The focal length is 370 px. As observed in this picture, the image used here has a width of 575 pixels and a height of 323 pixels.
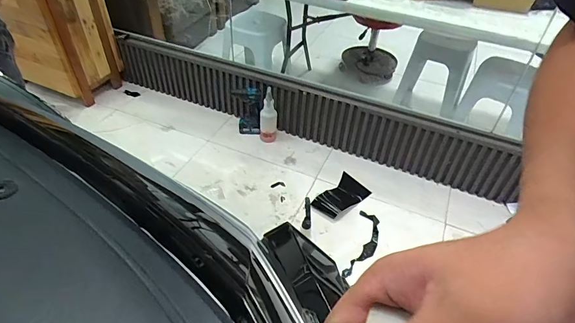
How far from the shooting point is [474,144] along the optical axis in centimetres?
159.2

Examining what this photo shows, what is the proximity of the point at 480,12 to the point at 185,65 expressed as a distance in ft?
4.696

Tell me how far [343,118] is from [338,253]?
67.6 centimetres

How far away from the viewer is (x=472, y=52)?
73.29 inches

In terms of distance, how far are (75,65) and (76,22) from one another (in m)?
0.207

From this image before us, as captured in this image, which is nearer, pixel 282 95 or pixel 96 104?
pixel 282 95

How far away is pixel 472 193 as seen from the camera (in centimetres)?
170.3

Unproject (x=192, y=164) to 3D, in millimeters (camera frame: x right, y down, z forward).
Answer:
(-449, 12, 1731)

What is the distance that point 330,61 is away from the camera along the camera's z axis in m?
2.867

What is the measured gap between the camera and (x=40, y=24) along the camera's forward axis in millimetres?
1649

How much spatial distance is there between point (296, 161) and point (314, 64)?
1.221m

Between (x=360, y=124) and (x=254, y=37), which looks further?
(x=254, y=37)

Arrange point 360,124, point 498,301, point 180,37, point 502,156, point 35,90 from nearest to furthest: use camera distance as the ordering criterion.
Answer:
point 498,301 → point 502,156 → point 360,124 → point 35,90 → point 180,37

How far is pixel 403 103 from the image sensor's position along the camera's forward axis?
2216mm

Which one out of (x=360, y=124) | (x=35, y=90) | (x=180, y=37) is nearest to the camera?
(x=360, y=124)

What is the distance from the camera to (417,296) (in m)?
0.176

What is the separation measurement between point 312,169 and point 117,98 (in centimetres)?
122.3

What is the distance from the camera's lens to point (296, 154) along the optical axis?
1839mm

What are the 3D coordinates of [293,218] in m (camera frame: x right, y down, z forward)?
(0.028, 0.244, 1.572)

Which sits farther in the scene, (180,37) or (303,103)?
(180,37)

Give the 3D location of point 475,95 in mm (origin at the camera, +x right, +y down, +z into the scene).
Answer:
(923, -324, 1799)

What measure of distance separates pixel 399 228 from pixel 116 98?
169.4cm

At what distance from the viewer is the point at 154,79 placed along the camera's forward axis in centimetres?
222.1
